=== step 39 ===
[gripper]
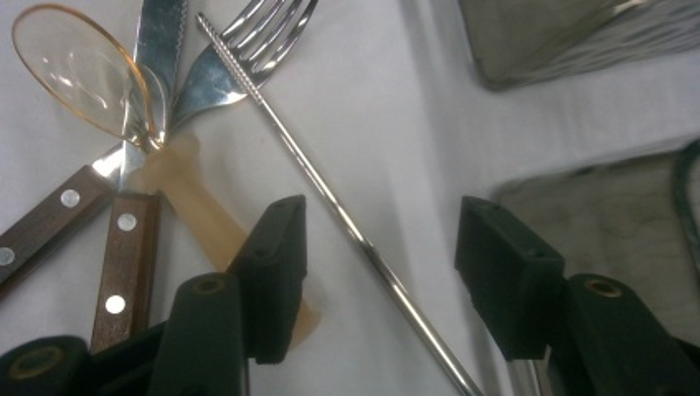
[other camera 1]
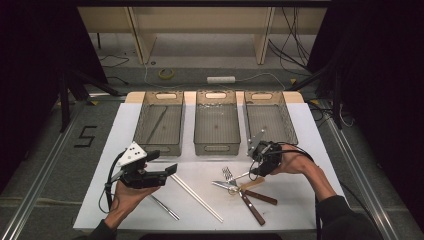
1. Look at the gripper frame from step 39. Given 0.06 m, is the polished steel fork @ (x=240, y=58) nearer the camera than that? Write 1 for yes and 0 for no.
0
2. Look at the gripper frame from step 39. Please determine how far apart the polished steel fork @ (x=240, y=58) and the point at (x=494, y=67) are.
0.10 m.
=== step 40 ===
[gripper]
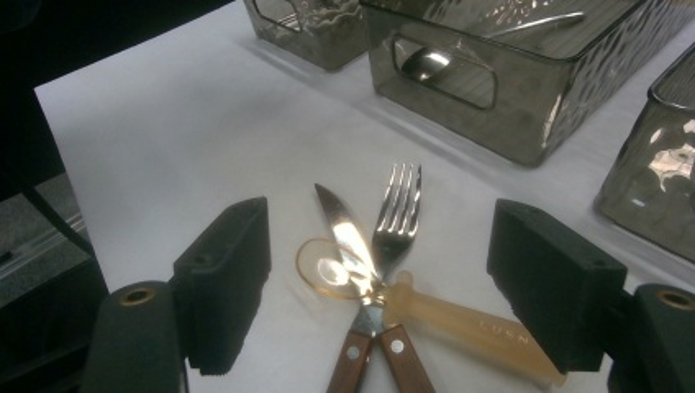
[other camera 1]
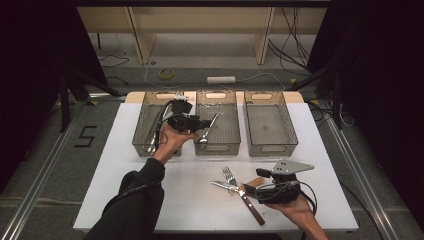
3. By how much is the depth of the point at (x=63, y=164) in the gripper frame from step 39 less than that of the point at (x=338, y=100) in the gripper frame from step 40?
0.18 m.
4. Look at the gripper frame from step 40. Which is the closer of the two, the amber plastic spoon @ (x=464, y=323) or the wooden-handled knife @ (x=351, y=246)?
The amber plastic spoon.
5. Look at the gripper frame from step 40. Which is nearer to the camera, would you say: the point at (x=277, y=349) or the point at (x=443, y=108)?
The point at (x=277, y=349).
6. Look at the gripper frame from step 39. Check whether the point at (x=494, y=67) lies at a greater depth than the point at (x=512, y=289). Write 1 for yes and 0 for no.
1
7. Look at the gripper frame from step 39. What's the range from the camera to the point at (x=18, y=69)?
0.13 m.
